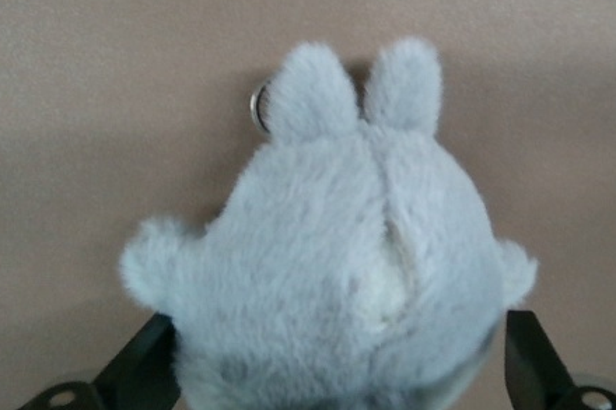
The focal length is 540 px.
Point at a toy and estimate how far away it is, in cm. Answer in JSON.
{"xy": [340, 277], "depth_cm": 12.3}
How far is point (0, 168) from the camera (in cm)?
15.7
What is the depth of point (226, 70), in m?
0.17
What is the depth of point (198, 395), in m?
0.13
